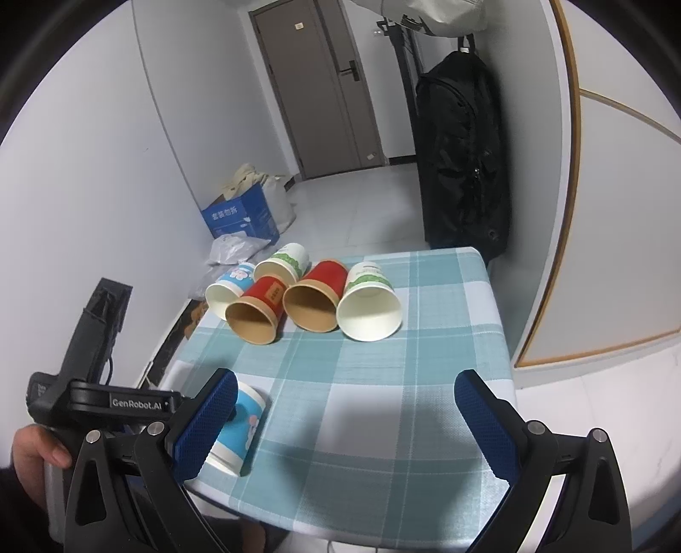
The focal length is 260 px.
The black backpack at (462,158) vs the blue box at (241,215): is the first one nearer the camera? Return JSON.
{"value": true}
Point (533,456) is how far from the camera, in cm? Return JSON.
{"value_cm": 4.8}
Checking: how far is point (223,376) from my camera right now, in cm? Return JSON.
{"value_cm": 9.4}
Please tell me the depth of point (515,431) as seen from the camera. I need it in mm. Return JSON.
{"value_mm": 61}
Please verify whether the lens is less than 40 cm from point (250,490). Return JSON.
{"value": true}
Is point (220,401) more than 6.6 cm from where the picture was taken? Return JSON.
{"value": true}
